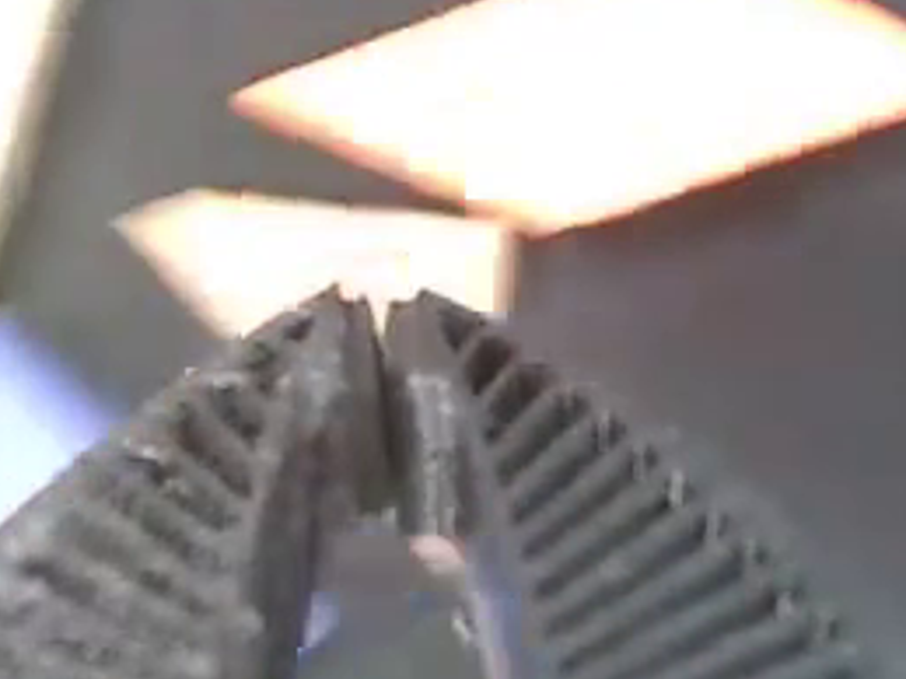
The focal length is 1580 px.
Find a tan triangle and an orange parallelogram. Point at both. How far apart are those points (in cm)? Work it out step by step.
Tan triangle: at (292, 246), depth ≈ 17.2 cm
Orange parallelogram: at (627, 75), depth ≈ 17.4 cm
Offset in the image plane ≈ 4.1 cm
Depth offset = 17.4 − 17.2 = 0.2 cm
Distance = √(offset in the image plane² + depth offset²) = √(4.1² + 0.2²) = 4.1 cm
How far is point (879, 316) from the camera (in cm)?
17.4
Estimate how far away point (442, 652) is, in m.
0.170
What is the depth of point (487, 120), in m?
0.173
